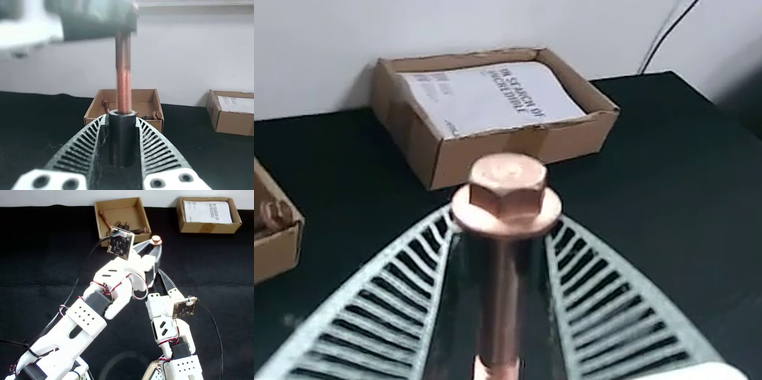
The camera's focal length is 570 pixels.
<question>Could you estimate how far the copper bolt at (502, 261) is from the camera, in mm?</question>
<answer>113 millimeters</answer>
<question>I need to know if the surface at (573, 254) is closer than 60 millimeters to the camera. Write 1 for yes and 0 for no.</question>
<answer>0</answer>
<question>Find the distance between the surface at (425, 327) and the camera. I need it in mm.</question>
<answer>95 millimeters</answer>
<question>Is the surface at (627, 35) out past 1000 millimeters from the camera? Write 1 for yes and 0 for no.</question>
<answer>0</answer>
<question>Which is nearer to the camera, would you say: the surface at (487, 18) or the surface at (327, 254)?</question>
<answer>the surface at (327, 254)</answer>
